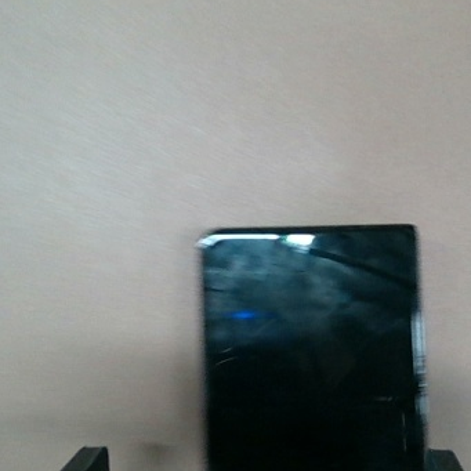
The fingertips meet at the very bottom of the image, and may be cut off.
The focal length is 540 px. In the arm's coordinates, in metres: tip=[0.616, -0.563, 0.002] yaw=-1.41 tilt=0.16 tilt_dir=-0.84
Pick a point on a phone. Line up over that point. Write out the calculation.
Phone: at (312, 392)
Going straight down, the gripper lands at: (269, 461)
Error right in the picture ≈ 0.014 m
Error up in the picture ≈ 0.021 m
Picture right, in the arm's axes = (cos(yaw), sin(yaw)) = (cos(-1.41), sin(-1.41)) = (0.160, -0.987)
Picture up, in the arm's axes = (-sin(yaw), cos(yaw)) = (0.987, 0.160)
Move = error right × picture right + error up × picture up = 0.014 × (0.160, -0.987) + 0.021 × (0.987, 0.160) = (0.023, -0.010) m
Target = tip + move = (0.616, -0.563) + (0.023, -0.010) = (0.639, -0.573) m
Length of the move = √(0.023² + (-0.010)²) = 0.025 m
Lined up before the move (within 0.02 m)? 0.025 ≥ 0.02, so no
